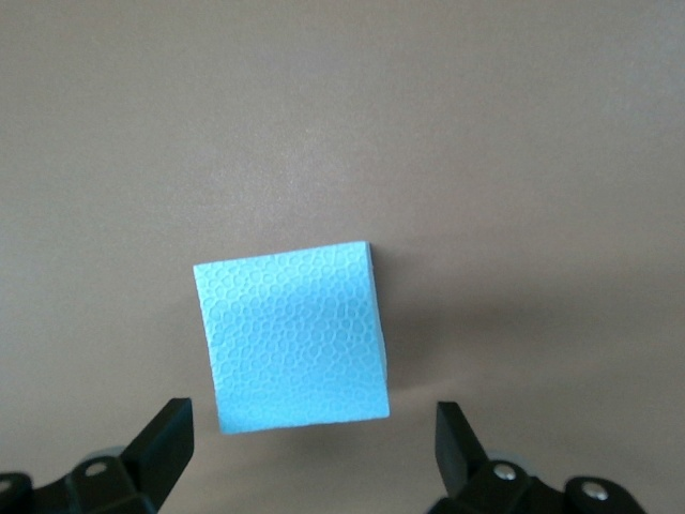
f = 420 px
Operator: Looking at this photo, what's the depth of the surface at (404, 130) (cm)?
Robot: Its depth is about 19.7 centimetres.
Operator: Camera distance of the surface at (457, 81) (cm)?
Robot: 19.4 centimetres from the camera.
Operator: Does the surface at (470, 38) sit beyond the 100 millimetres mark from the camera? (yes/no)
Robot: Yes
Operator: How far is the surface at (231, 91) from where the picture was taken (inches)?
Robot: 8.0 inches, roughly.
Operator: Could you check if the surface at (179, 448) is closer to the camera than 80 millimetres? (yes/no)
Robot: No
